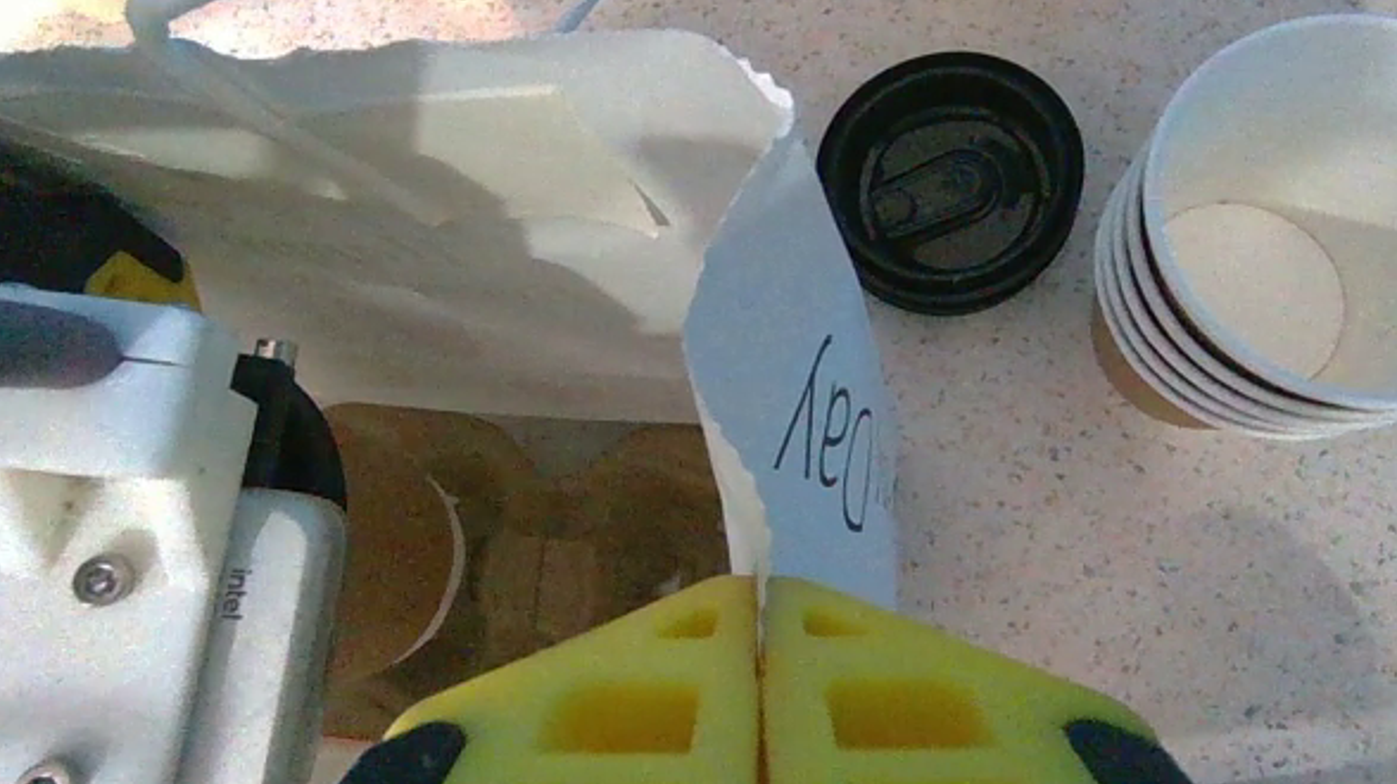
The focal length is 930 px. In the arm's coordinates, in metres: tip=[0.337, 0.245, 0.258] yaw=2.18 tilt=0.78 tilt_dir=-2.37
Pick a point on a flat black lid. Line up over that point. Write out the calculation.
Flat black lid: pixel (953, 181)
Going straight down, the gripper lands at: (869, 586)
Error right in the picture ~ 0.038 m
Error up in the picture ~ 0.137 m
Picture right, in the arm's axes = (cos(yaw), sin(yaw)) = (cos(2.18), sin(2.18)) = (-0.572, 0.820)
Picture up, in the arm's axes = (-sin(yaw), cos(yaw)) = (-0.820, -0.572)
Move = error right * picture right + error up * picture up = 0.038 * (-0.572, 0.820) + 0.137 * (-0.820, -0.572) = (-0.134, -0.047) m
Target = tip + move = (0.337, 0.245) + (-0.134, -0.047) = (0.203, 0.198) m
Distance to move = sqrt((-0.134)**2 + (-0.047)**2) = 0.142 m
Lined up before moving (within 0.02 m)? 0.142 >= 0.02, so no
